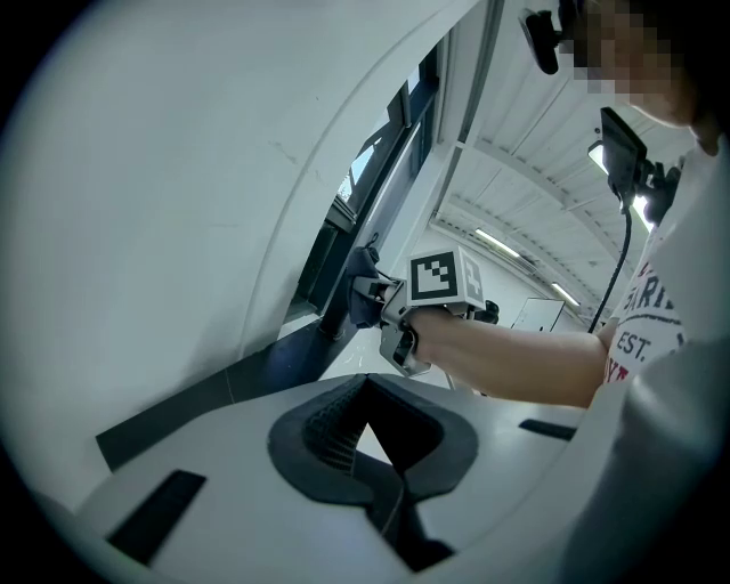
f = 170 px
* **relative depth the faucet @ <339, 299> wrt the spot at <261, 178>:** 0.22 m
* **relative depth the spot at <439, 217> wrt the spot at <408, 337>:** 4.05 m
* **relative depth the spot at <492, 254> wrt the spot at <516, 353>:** 3.85 m
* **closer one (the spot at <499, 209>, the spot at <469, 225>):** The spot at <499, 209>
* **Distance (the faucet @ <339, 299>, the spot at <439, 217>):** 4.84 m
